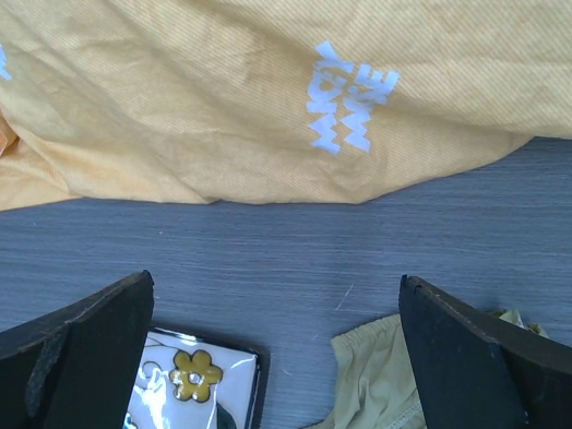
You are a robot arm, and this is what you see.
<question>Please tell me the depth of the point at 517,398 as seen from the camera.</question>
<answer>7 cm.</answer>
<question>Please tell me the depth of the point at 86,241 as seen from the camera.</question>
<answer>44 cm.</answer>
<question>Please tell me the depth of the point at 115,153 as seen from the camera.</question>
<answer>42 cm.</answer>
<question>Please tell me the depth of the point at 489,357 as seen from the camera.</question>
<answer>8 cm.</answer>
<question>Please tell me the depth of the point at 545,50 as seen from the camera.</question>
<answer>24 cm.</answer>
